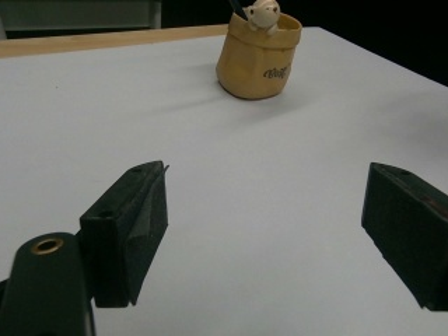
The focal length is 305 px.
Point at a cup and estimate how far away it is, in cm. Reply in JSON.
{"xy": [258, 52], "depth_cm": 30.5}
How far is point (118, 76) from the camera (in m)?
0.33
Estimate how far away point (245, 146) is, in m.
0.28
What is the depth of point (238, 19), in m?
0.30
